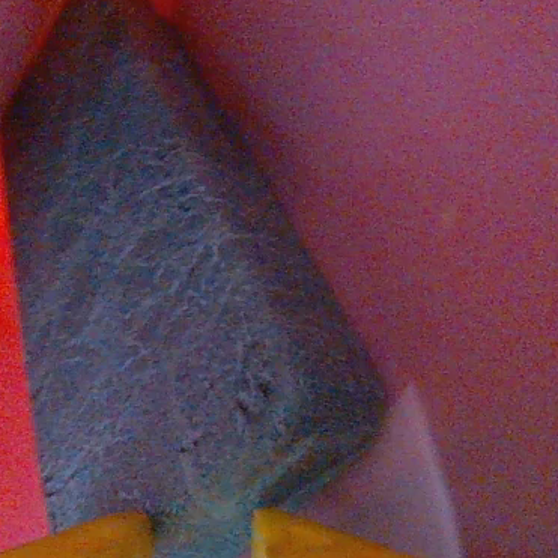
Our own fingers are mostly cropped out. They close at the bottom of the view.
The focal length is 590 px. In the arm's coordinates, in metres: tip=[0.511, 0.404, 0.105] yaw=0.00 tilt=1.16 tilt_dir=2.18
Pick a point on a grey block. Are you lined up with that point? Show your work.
Grey block: at (161, 306)
Going straight down, the gripper lands at: (199, 536)
Offset right in the picture: about 0.002 m
Offset up in the picture: about 0.037 m
Picture right, in the arm's axes = (cos(yaw), sin(yaw)) = (cos(0.00), sin(0.00)) = (1.000, 0.000)
Picture up, in the arm's axes = (-sin(yaw), cos(yaw)) = (0.000, 1.000)
Move = offset right * picture right + offset up * picture up = 0.002 * (1.000, 0.000) + 0.037 * (0.000, 1.000) = (0.002, 0.037) m
New position = tip + move = (0.511, 0.404) + (0.002, 0.037) = (0.513, 0.441) m
Length of the move = sqrt(0.002^2 + 0.037^2) = 0.037 m
Lined up (within 0.02 m)? 0.037 >= 0.02, so no
